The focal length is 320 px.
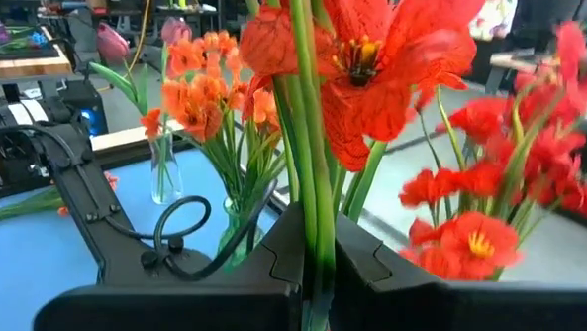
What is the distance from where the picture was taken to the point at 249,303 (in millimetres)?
35

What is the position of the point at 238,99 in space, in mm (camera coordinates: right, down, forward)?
(-55, -66, 319)

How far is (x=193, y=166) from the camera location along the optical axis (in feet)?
2.394

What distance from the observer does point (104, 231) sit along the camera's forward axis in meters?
0.307

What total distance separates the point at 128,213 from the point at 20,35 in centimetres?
156.7

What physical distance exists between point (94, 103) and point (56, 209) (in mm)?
1712

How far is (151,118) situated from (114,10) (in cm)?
406.1

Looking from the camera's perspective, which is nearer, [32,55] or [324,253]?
[324,253]

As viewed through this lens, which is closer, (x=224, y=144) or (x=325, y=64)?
(x=325, y=64)

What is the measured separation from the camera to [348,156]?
8.9 cm

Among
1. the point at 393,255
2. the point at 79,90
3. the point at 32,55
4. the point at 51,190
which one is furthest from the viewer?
the point at 79,90

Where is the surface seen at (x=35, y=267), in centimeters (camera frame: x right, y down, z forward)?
(-38.1, 15.0, 45.9)

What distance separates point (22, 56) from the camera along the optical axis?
1.365m

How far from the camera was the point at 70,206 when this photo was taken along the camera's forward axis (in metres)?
0.308

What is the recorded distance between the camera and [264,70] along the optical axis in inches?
3.25

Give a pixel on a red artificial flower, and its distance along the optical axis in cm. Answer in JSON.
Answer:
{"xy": [366, 57], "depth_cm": 8.4}

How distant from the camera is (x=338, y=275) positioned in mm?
77

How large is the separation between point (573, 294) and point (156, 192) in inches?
25.26
